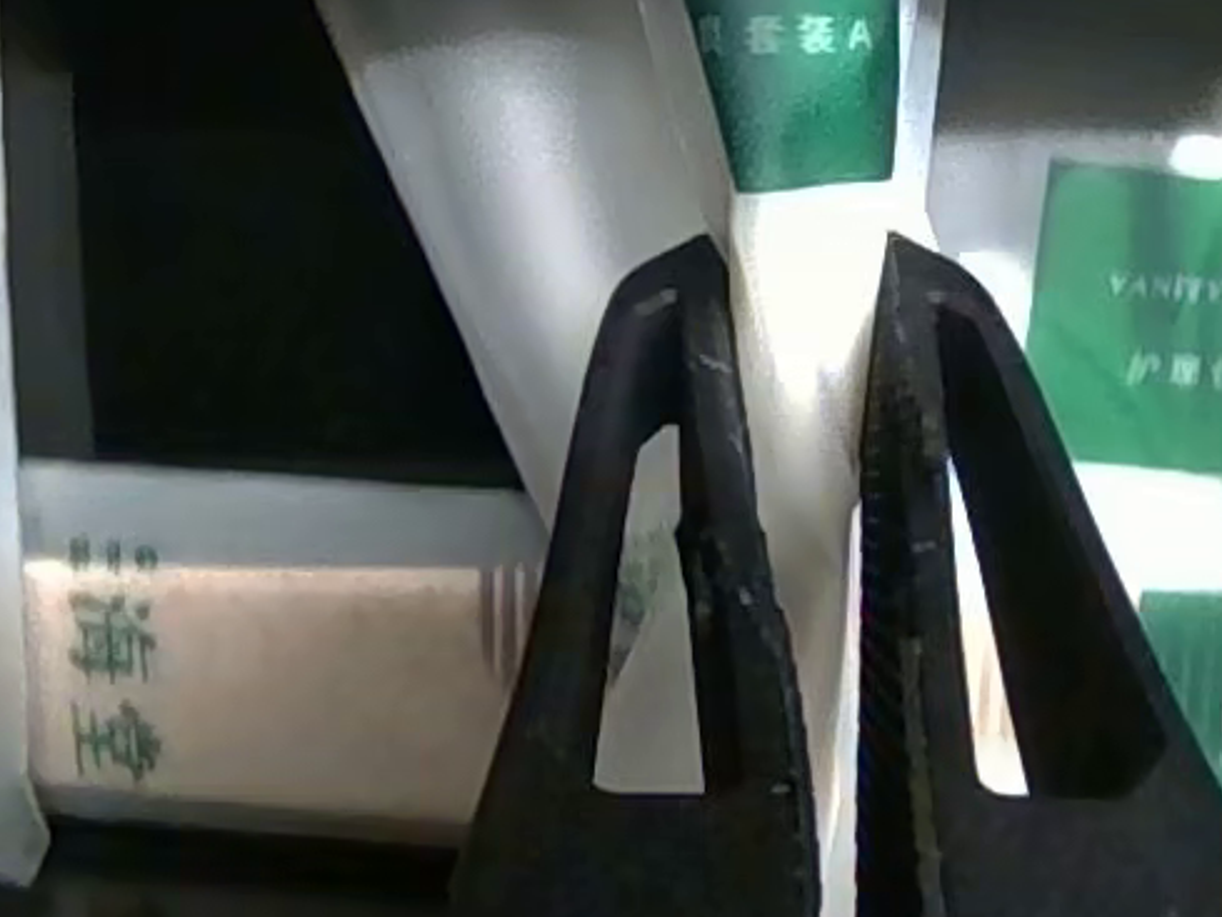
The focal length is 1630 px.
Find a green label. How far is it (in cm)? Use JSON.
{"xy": [1198, 268], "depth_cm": 14.6}
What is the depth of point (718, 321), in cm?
12.1
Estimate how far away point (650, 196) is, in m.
0.13
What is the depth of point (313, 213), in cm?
15.1
